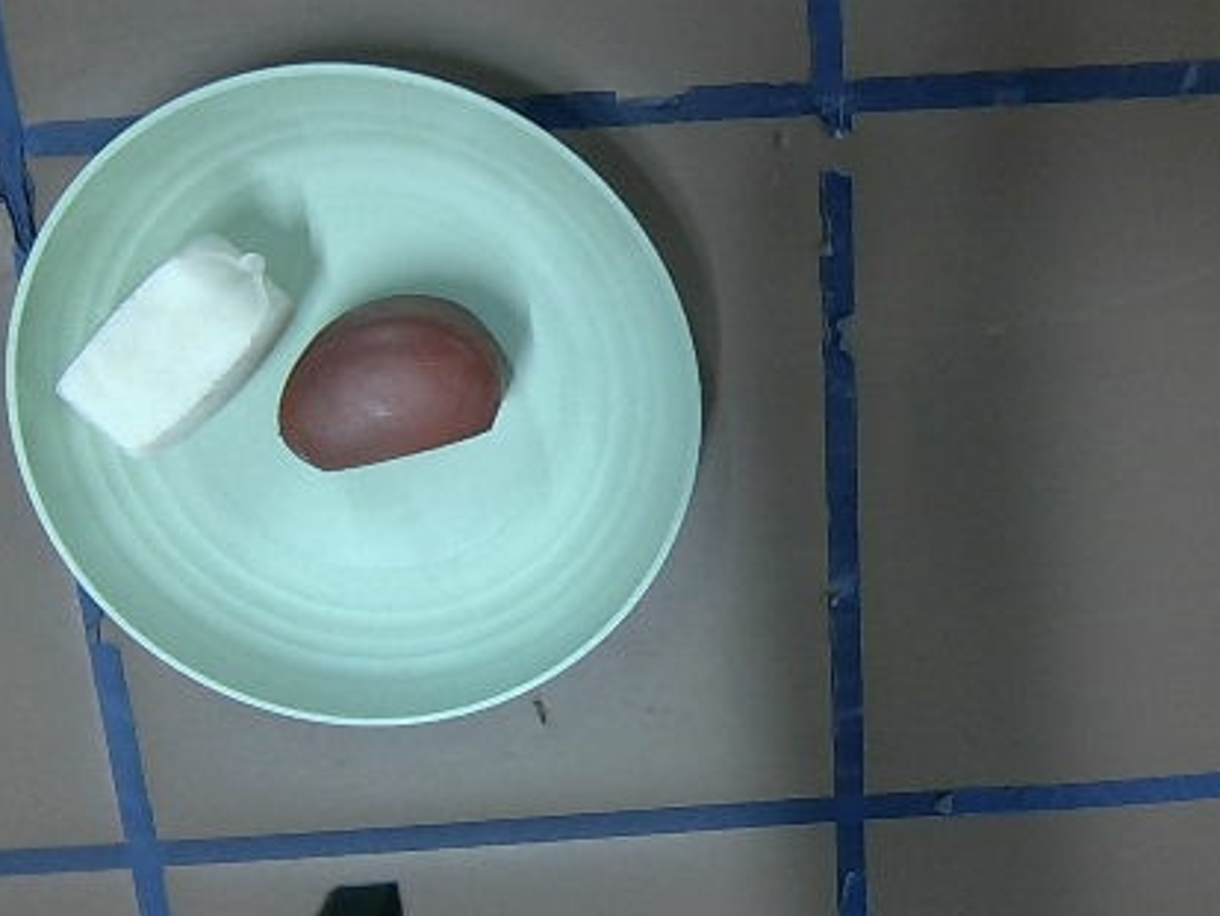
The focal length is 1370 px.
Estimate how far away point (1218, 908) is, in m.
0.490
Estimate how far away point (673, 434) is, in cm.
41.1
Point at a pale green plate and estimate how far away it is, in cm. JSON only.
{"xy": [419, 584], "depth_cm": 43.8}
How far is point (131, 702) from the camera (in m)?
0.452
